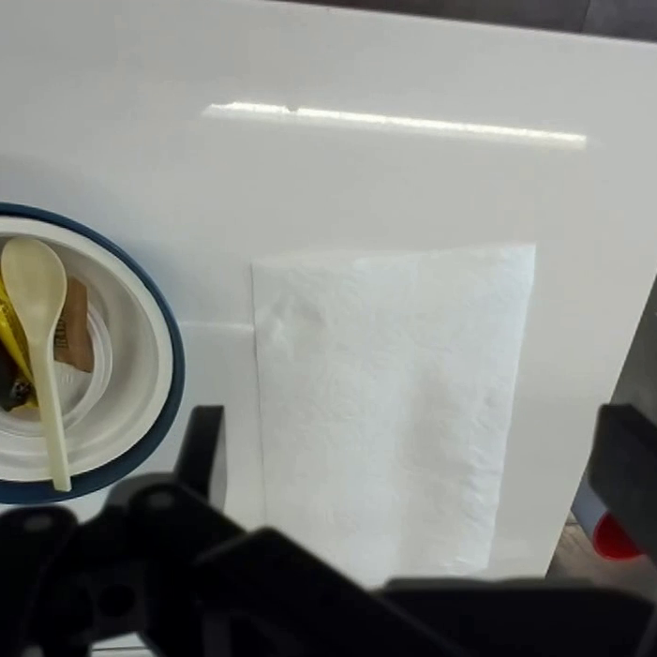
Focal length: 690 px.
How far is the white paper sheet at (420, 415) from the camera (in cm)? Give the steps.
Real span ~ 18.1 cm
Opposite edges: (261, 422), (512, 412)
Span in pixels = sqrt((512 - 261)**2 + (422 - 412)**2) = 251 px
Depth = focal length * real span / span in pixels = 690 * 18.1 / 251 = 49.8 cm
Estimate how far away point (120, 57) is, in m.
0.356
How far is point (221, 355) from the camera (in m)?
0.441
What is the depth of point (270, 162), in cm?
39.0
